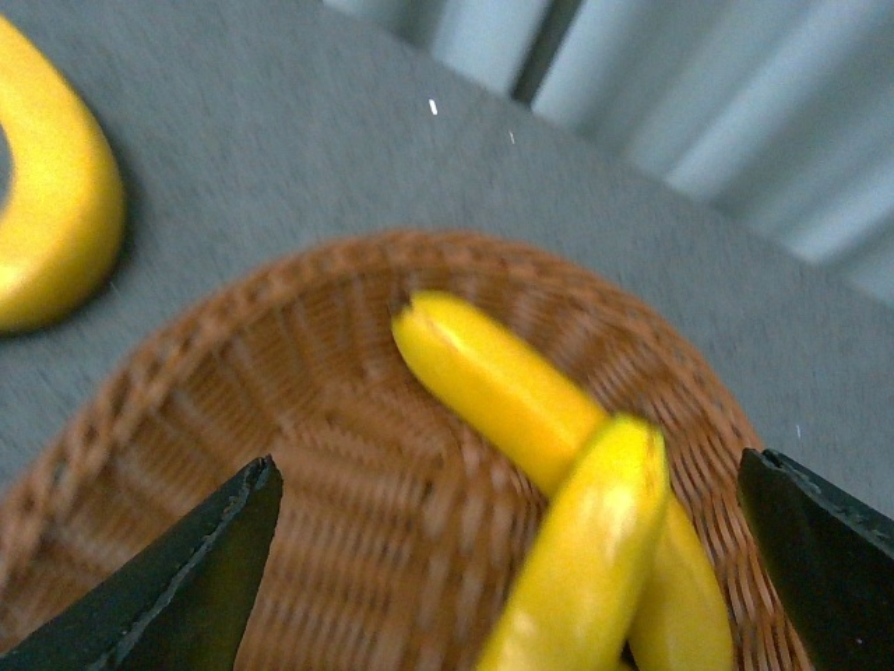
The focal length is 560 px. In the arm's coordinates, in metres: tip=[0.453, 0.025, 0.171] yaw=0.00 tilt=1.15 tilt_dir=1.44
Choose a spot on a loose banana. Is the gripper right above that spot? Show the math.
Loose banana: pixel (49, 225)
Going straight down, the gripper lands at: (362, 598)
Gap right in the image ≈ -0.142 m
Gap up in the image ≈ 0.122 m
Image right, in the arm's axes = (cos(yaw), sin(yaw)) = (cos(0.00), sin(0.00)) = (1.000, 0.000)
Image up, in the arm's axes = (-sin(yaw), cos(yaw)) = (0.000, 1.000)
Move = gap right × image right + gap up × image up = -0.142 × (1.000, 0.000) + 0.122 × (0.000, 1.000) = (-0.142, 0.122) m
Target = tip + move = (0.453, 0.025) + (-0.142, 0.122) = (0.311, 0.147) m
Distance to move = √((-0.142)² + 0.122²) = 0.187 m
Lined up (within 0.02 m)? 0.187 ≥ 0.02, so no
